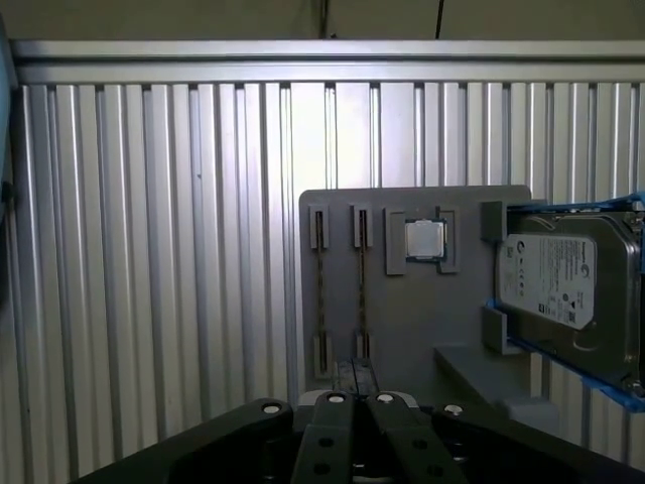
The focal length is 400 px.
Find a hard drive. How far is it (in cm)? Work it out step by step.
Location: (569, 266)
Edge pixels: (570, 206), (570, 366)
Size in pixels = 366 - 206 = 160 px
Actual size ≈ 10.4 cm
Depth = focal length * actual size / size in pixels = 400 * 10.4 / 160 = 26.0 cm
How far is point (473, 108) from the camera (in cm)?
34.9
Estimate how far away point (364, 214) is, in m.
0.337
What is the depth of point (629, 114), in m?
0.357
